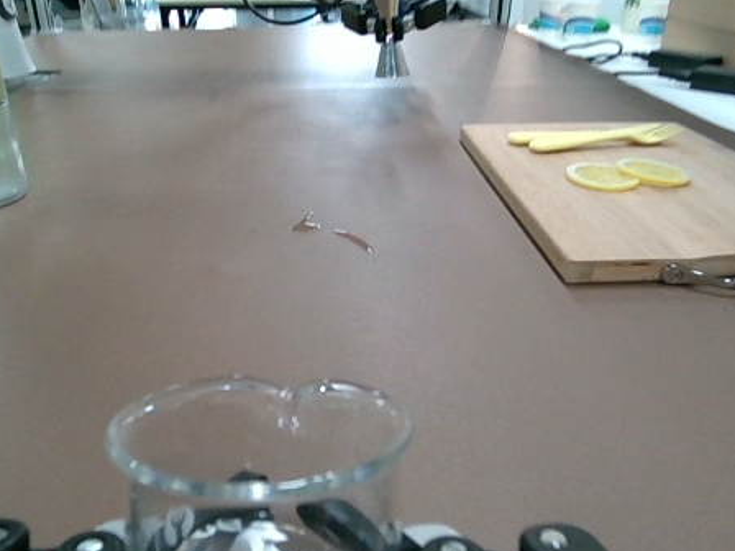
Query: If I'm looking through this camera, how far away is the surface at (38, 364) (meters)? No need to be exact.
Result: It's 0.32 m away.
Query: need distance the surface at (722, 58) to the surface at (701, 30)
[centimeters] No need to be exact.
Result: I'd say 10 cm.
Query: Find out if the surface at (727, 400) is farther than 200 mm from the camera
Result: Yes
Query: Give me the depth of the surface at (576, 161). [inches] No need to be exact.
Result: I'd estimate 23 in.
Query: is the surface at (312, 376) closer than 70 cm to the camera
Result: Yes
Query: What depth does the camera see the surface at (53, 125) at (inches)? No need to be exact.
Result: Its depth is about 29 in.
